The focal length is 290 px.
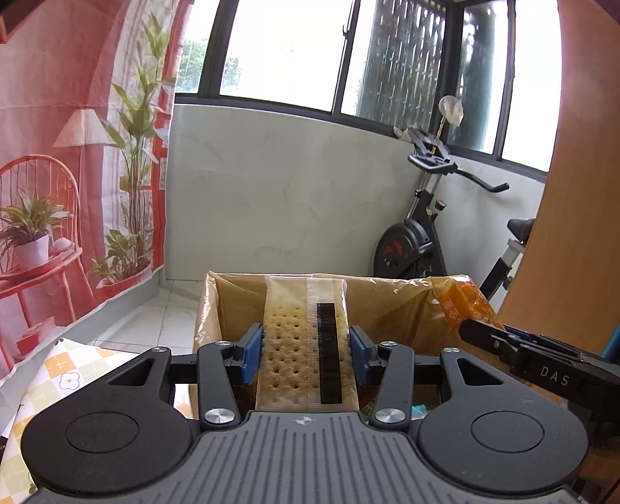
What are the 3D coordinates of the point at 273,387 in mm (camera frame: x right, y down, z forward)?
(-13, 52, 108)

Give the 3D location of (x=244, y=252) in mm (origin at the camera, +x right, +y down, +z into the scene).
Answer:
(-299, -33, 1429)

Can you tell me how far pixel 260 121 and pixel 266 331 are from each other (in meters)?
1.28

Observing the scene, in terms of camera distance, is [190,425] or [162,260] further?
[162,260]

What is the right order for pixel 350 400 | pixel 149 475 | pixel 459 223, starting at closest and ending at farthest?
pixel 149 475 → pixel 350 400 → pixel 459 223

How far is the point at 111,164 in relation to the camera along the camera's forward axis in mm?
748

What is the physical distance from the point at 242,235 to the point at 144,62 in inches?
36.24

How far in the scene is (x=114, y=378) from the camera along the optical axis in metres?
0.07

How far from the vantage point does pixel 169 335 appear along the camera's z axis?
103.8 cm

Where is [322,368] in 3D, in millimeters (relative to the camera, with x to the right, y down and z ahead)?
(8, 46, 116)

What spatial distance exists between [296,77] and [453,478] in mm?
1618

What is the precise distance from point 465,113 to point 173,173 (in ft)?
5.27

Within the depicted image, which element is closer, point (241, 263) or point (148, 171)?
point (148, 171)

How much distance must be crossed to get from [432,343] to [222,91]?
1.44 metres

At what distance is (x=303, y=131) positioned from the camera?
1.28 meters

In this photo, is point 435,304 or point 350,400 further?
point 435,304

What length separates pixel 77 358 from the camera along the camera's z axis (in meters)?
0.32

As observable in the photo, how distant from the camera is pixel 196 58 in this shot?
1.12 m

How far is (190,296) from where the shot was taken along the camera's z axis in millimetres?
1308

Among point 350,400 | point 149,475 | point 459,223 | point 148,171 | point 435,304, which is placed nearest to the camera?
point 149,475

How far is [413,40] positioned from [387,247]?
1336 millimetres

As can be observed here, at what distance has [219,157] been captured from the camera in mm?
1217

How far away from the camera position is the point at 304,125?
127.1 centimetres
